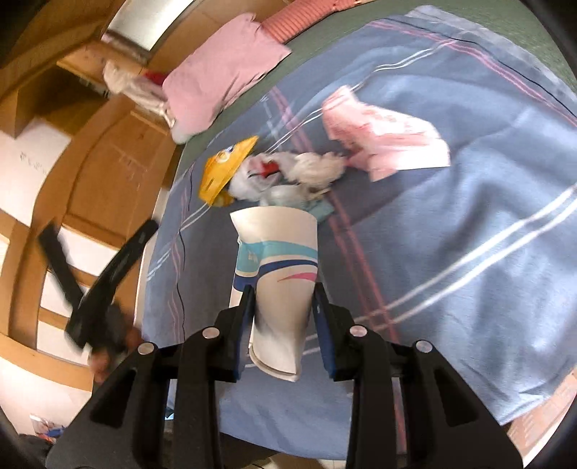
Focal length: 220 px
- Estimate the distance between the camera and the yellow wrapper located at (224, 171). Answer in a sentence.
- The z-distance from the camera to the yellow wrapper located at (224, 171) is 28.5 centimetres.
- If I'm looking through this camera, how far away is the pink wrapper located at (382, 143)? Answer in a sentence.
- The distance between the lens and the pink wrapper located at (382, 143) is 17.2 centimetres.
- Roughly how much farther back than the squashed paper cup located at (280, 274) is the blue striped blanket located at (451, 217)? Answer in a sentence.
- The blue striped blanket located at (451, 217) is more remote from the camera than the squashed paper cup located at (280, 274) by 3.2 centimetres.
- What's the depth to the spot at (154, 255)? Answer in a sentence.
- Looking through the camera, the spot at (154, 255) is about 58.0 centimetres away.
- Give me the depth of the spot at (324, 161). Answer in a sentence.
- The z-distance from the camera to the spot at (324, 161) is 22.5 centimetres.
- Determine whether the spot at (320, 100) is positioned at a distance of less than 59 centimetres from the camera.
- Yes
